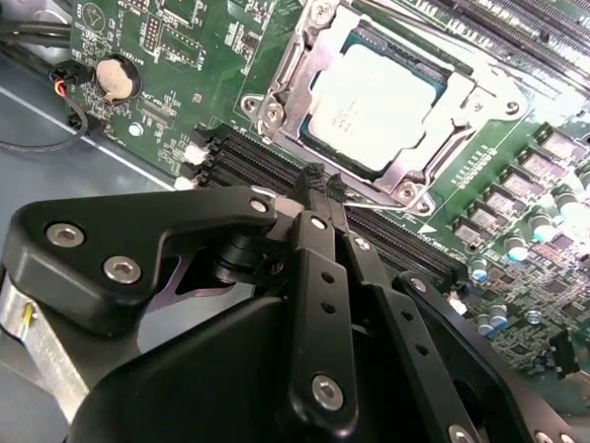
Which is the far one, the spot at pixel (528, 356) or the coin battery located at (116, 77)?
the spot at pixel (528, 356)
How far off is the cpu cover located at (455, 108) from whoever took this picture? Round it. Spell it out.
sixteen centimetres
Compute the depth difference, the thin metal lever rod located at (369, 205) minus the spot at pixel (51, 225). Round it. Spell it out.
thirteen centimetres
At what distance from the camera does the spot at pixel (402, 289) appear? Round it. Spell it out.
twelve centimetres
Please identify which of the spot at pixel (233, 26) and the spot at pixel (61, 329) is nearest the camera.
the spot at pixel (61, 329)
camera to the spot at pixel (541, 17) distance pls
Round it. Spell it out.
fourteen centimetres
Tell me how far into the scene the spot at pixel (414, 343) sits, measured from the camera. Round it. Spell it out.
eight centimetres
What is the direct line distance between the thin metal lever rod located at (369, 205) and the cpu cover located at (455, 108)? Round it. Spell it out.
six centimetres
